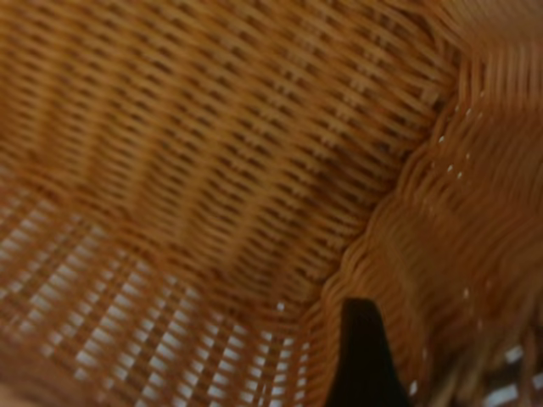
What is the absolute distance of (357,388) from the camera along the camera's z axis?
0.291ft

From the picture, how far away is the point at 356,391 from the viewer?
8.8 centimetres
